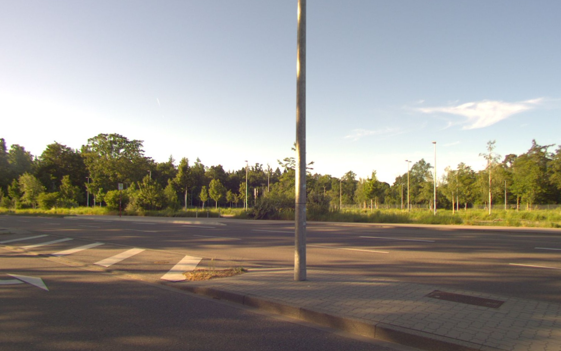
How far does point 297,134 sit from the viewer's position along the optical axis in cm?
626

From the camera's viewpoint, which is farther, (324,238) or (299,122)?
(324,238)

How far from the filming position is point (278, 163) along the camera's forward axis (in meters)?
31.4

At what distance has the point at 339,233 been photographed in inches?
669

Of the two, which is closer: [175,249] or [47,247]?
[175,249]

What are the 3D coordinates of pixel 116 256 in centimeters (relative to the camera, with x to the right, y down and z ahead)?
(-452, 216, 1012)

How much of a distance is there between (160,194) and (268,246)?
34668mm

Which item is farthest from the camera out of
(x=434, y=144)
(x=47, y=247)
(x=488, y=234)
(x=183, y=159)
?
(x=434, y=144)

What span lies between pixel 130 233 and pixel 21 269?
10.0 metres

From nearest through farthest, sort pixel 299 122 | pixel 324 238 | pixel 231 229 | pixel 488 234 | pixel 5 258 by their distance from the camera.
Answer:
pixel 299 122 → pixel 5 258 → pixel 324 238 → pixel 488 234 → pixel 231 229

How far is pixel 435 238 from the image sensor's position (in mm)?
14510

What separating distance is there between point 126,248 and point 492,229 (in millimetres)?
17109

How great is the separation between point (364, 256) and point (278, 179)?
2172 cm

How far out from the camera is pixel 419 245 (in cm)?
1194

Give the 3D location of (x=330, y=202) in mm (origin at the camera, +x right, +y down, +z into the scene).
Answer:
(4168, 2164, 30845)

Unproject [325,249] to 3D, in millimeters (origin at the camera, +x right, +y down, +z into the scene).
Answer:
(1370, 2176, 11273)

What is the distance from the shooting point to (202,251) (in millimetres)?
11139

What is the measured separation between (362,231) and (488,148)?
28.4 metres

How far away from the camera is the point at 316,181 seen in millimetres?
31175

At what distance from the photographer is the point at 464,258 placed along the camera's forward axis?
9171 millimetres

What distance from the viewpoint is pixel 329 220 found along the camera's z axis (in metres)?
27.9

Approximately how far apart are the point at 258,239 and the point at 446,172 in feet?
158

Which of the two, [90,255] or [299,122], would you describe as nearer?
[299,122]
